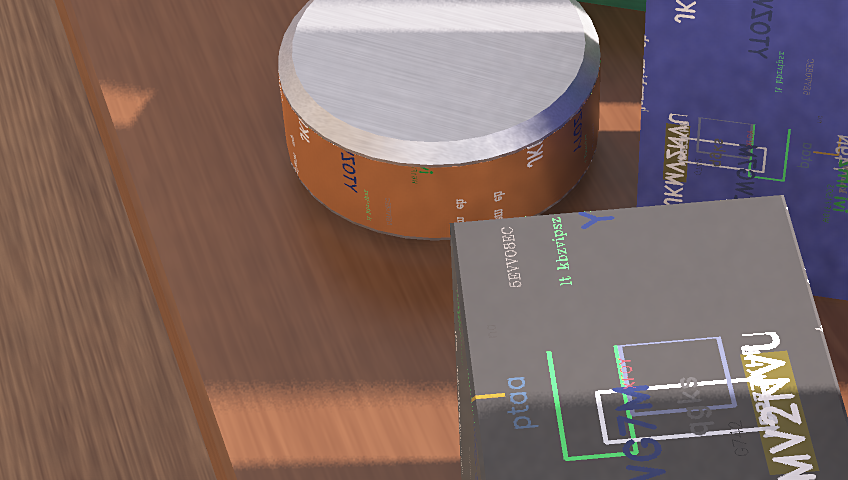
How far is pixel <90, 54> from me, looking through this camera?

About 0.595 m

From this vantage point, how far off is pixel <831, 313>?

About 0.514 m

Given pixel <804, 425> and the can seen at <439, 108>, return the one farther from the camera.

The can seen at <439, 108>

Give me the direct distance from the can seen at <439, 108> to pixel <90, 54>.

About 0.127 m

depth check: pixel <753, 374> vs pixel <420, 113>, which is farther

Pixel <420, 113>

Using depth, how far is pixel <753, 374> from pixel <349, 87>?

About 0.174 m

